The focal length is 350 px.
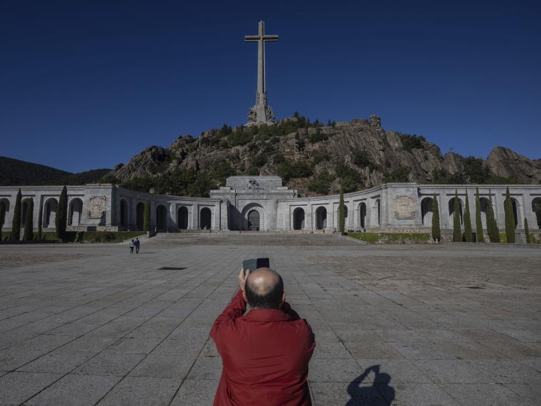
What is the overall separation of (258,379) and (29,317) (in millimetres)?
5537

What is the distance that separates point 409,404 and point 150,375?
249cm

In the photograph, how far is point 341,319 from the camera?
594 cm

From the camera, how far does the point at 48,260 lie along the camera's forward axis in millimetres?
15469

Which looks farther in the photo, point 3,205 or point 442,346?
point 3,205

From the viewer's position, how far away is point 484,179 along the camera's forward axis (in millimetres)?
76001

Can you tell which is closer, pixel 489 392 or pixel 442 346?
pixel 489 392

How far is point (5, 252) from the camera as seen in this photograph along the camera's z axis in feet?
65.9

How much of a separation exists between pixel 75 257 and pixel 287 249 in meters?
14.5

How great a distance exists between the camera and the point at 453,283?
9631 millimetres

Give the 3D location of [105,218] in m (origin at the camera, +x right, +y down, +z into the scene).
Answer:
(-19.37, 1.87, 40.81)

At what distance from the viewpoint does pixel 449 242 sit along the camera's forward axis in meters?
37.4

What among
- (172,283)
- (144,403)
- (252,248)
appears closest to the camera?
(144,403)

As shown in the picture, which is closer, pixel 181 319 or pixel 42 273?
pixel 181 319

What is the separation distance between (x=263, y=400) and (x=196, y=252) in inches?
838

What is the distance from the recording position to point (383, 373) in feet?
12.2

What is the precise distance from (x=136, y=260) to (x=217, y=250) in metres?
10.0

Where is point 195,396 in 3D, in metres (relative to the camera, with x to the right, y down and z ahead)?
(-0.68, 1.75, 3.15)

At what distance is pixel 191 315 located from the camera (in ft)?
19.9

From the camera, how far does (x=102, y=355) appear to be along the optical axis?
4102 millimetres

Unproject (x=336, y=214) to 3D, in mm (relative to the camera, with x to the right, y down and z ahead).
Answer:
(9572, 1639, 51404)

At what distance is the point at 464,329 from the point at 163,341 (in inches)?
172

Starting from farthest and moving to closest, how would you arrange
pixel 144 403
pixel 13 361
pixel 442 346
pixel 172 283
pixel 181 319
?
pixel 172 283 → pixel 181 319 → pixel 442 346 → pixel 13 361 → pixel 144 403
